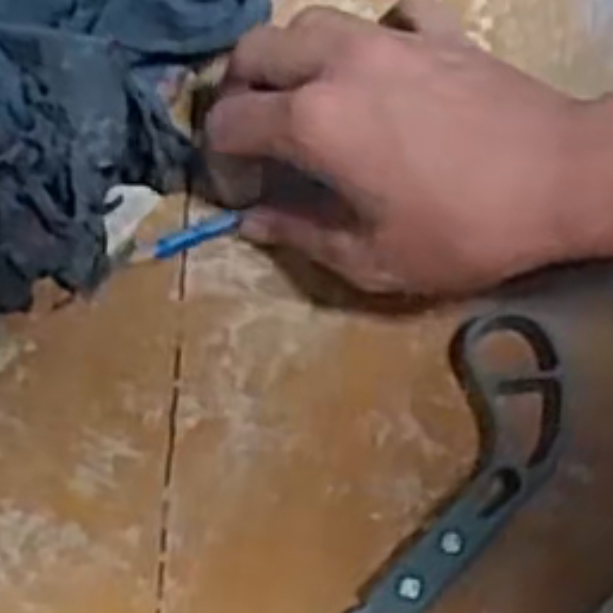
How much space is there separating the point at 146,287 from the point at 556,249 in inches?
5.96

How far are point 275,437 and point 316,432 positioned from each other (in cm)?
1.4

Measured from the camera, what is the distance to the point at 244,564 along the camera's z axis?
1.497ft

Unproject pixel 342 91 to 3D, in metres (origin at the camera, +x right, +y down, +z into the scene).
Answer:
(0.011, -0.066, 0.441)

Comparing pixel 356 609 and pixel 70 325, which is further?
pixel 70 325

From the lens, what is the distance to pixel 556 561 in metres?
0.45

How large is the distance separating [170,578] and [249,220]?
130mm

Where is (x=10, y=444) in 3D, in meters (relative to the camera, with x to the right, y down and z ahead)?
(-0.100, 0.047, 0.474)

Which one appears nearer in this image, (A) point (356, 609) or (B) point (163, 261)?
(A) point (356, 609)

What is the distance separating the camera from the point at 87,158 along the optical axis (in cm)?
49.1

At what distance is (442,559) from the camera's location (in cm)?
44.6

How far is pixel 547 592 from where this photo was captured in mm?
443

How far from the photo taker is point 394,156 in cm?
43.2

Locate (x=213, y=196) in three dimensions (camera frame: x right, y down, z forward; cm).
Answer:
(-3.4, -4.0, 51.5)

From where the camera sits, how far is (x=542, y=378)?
477 millimetres

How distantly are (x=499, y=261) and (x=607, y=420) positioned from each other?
75 millimetres

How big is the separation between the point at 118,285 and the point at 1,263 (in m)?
0.04

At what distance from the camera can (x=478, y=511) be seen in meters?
0.46

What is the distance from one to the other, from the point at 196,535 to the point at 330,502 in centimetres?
4.5

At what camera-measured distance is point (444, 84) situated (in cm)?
44.5
